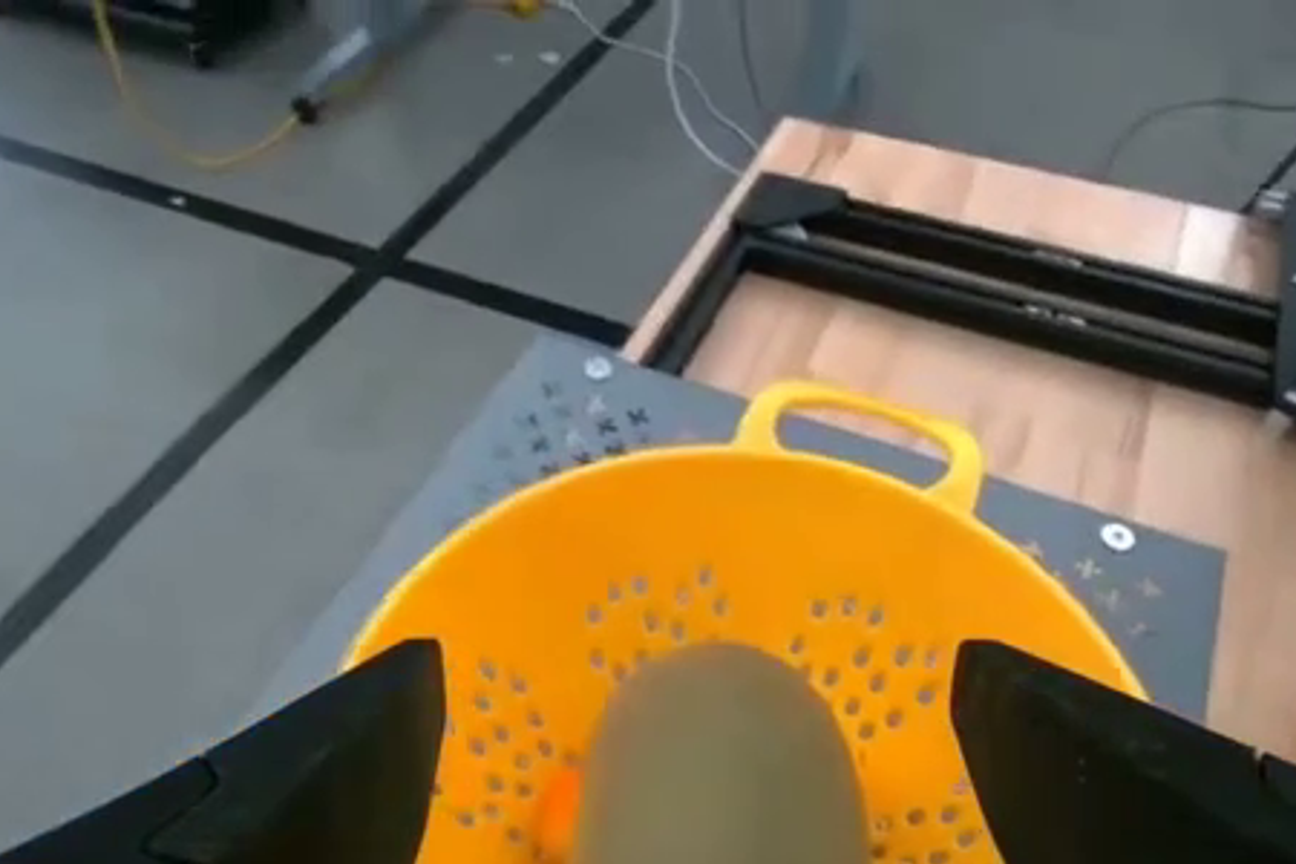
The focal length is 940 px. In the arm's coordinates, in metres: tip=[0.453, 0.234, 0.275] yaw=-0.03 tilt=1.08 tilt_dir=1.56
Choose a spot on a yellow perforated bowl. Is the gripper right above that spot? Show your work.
Yellow perforated bowl: pixel (744, 542)
Spot straight below the gripper: (700, 834)
Gap right in the picture ≈ 0.016 m
Gap up in the picture ≈ 0.082 m
Picture right, in the arm's axes = (cos(yaw), sin(yaw)) = (cos(-0.03), sin(-0.03)) = (1.000, -0.030)
Picture up, in the arm's axes = (-sin(yaw), cos(yaw)) = (0.030, 1.000)
Move = gap right × picture right + gap up × picture up = 0.016 × (1.000, -0.030) + 0.082 × (0.030, 1.000) = (0.018, 0.082) m
Goal = tip + move = (0.453, 0.234) + (0.018, 0.082) = (0.471, 0.316) m
Distance to move = √(0.018² + 0.082²) = 0.084 m
Lined up (within 0.02 m)? 0.084 ≥ 0.02, so no
